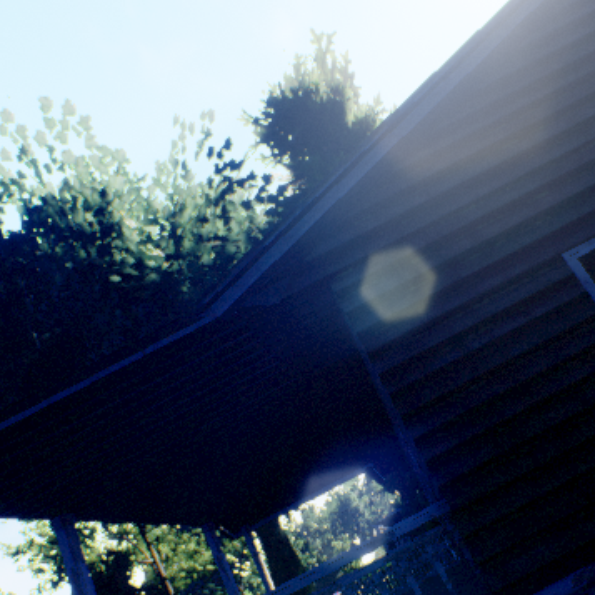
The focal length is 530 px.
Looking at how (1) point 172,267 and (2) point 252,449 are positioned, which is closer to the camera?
(2) point 252,449

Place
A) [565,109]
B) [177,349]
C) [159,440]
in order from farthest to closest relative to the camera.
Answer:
[159,440]
[565,109]
[177,349]

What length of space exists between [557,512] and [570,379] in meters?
1.18

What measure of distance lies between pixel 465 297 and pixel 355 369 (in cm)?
317

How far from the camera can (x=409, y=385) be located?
15.6 ft

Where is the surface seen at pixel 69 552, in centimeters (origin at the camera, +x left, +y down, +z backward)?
(317, 359, -752)

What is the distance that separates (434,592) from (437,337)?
251 inches

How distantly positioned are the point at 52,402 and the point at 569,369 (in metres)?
4.63

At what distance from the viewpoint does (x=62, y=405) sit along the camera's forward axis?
5130 millimetres

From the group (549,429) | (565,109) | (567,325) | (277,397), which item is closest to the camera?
(549,429)

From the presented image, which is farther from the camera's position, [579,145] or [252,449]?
[252,449]

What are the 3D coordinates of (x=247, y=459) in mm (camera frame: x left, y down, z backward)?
(869, 2875, -9324)

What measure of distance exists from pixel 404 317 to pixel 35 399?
340 cm

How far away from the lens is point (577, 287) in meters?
4.74

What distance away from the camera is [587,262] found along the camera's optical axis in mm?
7411

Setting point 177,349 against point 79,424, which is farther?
point 79,424

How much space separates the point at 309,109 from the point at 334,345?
16730 millimetres

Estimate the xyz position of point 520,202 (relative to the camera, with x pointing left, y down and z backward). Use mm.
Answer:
(-2233, -936, -5260)

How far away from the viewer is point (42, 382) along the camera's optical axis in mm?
22264

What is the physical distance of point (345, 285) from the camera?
5361 mm

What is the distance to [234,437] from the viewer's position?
8118 mm

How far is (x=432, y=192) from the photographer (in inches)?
219

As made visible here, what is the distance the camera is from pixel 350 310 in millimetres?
5231
